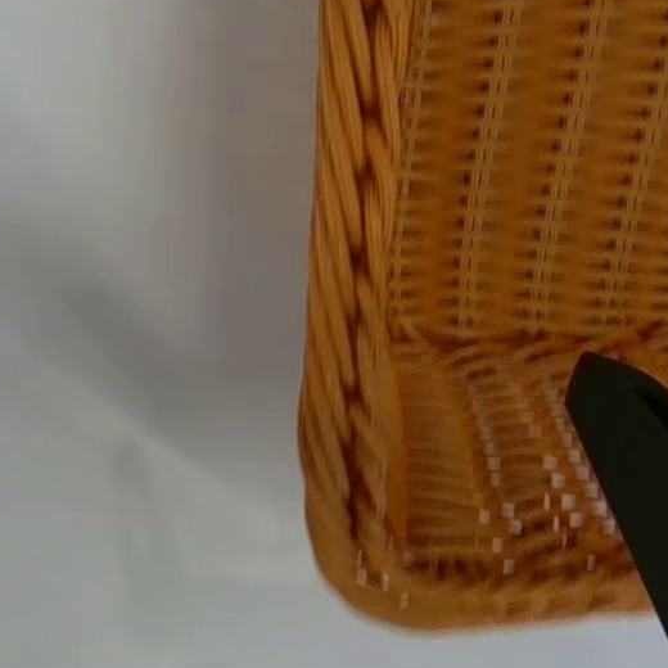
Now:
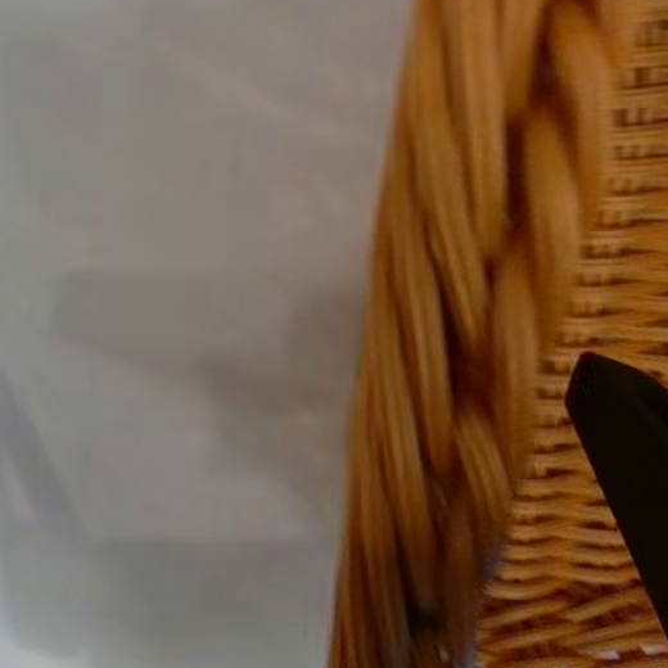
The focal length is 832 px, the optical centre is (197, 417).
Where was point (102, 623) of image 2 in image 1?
[153, 375]
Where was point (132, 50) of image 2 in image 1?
out of view
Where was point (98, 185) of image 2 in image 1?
[155, 1]
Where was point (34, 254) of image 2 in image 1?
[110, 53]
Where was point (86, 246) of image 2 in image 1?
[146, 48]
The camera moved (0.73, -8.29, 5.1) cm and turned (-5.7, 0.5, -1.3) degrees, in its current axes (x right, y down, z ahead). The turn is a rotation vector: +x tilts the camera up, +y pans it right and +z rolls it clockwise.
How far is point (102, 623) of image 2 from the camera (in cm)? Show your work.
In image 1: (153, 375)
Lens distortion: small
Without the rotation = (153, 375) rotated by (5.7, -0.5, 1.3) degrees = (147, 290)
Disparity in y = 290 - 623 = -333 px
Pixels from centre = 290 - 417 = -127 px
Depth = (focal length · move down - pixels from centre · move ahead) / disparity = (832 · (-8.29) - (-127) · 5.1) / (-333) = (-6897.28 - (-647.7)) / (-333) = -6249.58 / (-333) = 18.8 cm
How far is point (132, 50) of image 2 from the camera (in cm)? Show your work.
In image 1: out of view, so can't triangulate
Depth by eye ≈ 13.2 cm
